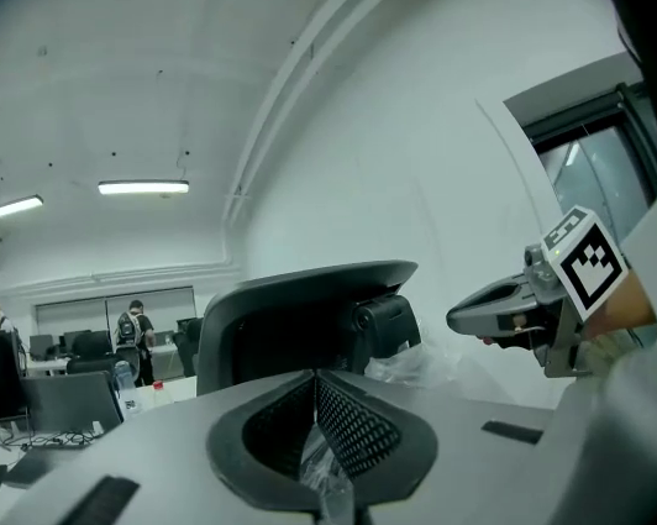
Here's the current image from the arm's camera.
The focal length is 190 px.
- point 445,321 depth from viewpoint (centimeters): 84.8
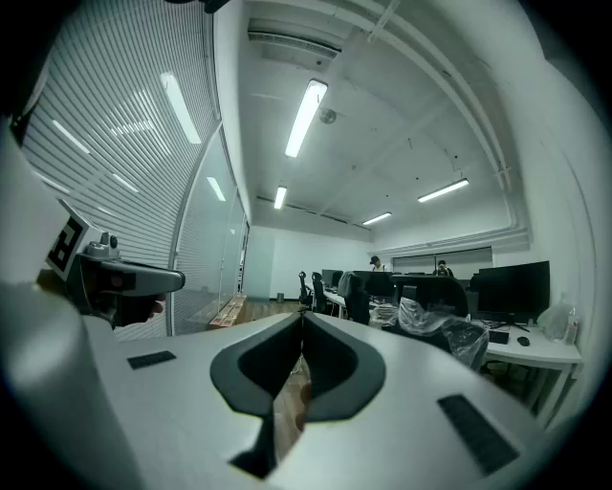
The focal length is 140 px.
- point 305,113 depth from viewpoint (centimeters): 132.7
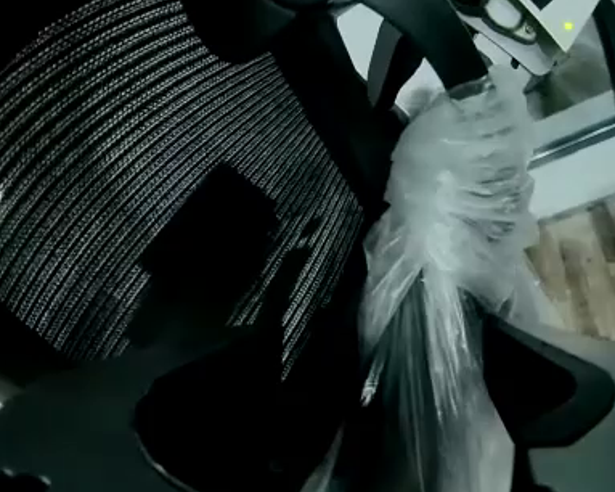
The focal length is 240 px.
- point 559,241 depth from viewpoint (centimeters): 74.0
